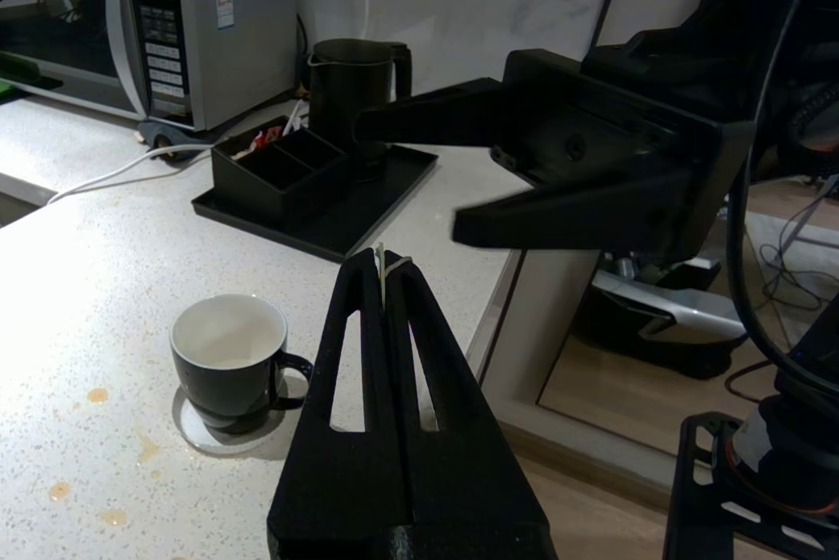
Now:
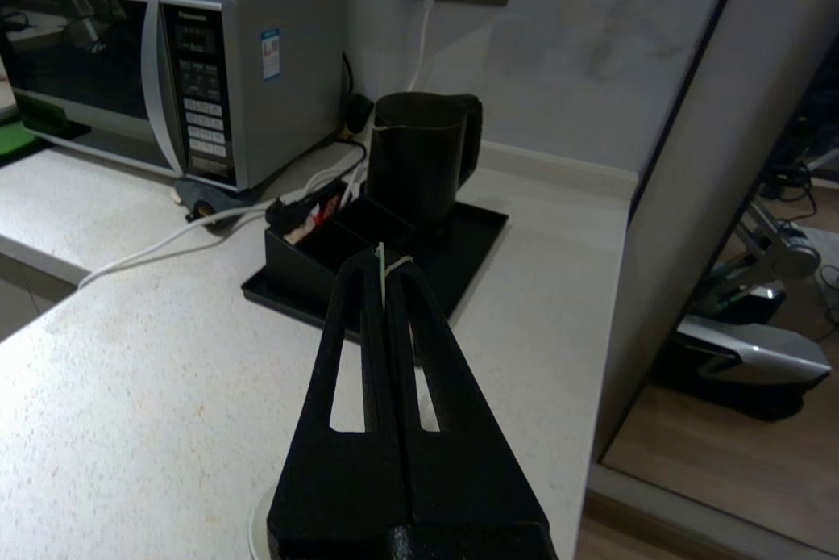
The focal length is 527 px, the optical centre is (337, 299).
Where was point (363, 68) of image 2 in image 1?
[316, 30]
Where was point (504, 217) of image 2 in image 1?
[433, 157]
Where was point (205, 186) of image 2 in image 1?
[165, 126]
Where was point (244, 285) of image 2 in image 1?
[194, 200]
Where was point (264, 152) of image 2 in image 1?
[220, 97]
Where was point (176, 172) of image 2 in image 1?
[140, 115]
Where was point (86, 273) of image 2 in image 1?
[53, 194]
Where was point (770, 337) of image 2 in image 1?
[706, 302]
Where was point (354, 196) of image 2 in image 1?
[295, 128]
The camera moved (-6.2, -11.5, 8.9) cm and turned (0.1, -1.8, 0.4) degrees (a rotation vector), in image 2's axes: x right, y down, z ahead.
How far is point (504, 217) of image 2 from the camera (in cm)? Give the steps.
Match in image 1: (433, 157)
Lens distortion: small
Without the rotation = (433, 157) rotated by (-0.1, 1.8, -0.4) degrees = (449, 156)
Disparity in y = 156 - 217 = -61 px
Pixels from centre = 156 - 299 = -143 px
Depth = (focal length * move down - pixels from centre * move ahead) / disparity = (527 * (-11.5) - (-143) * 8.9) / (-61) = (-6060.5 - (-1272.7)) / (-61) = -4787.8 / (-61) = 78.5 cm
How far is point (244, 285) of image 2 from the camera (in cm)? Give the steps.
Match in image 1: (194, 200)
Lens distortion: small
Without the rotation = (194, 200) rotated by (-0.1, 1.8, -0.4) degrees = (211, 203)
Disparity in y = 203 - 285 = -82 px
Pixels from centre = 203 - 299 = -96 px
Depth = (focal length * move down - pixels from centre * move ahead) / disparity = (527 * (-11.5) - (-96) * 8.9) / (-82) = (-6060.5 - (-854.4)) / (-82) = -5206.1 / (-82) = 63.5 cm
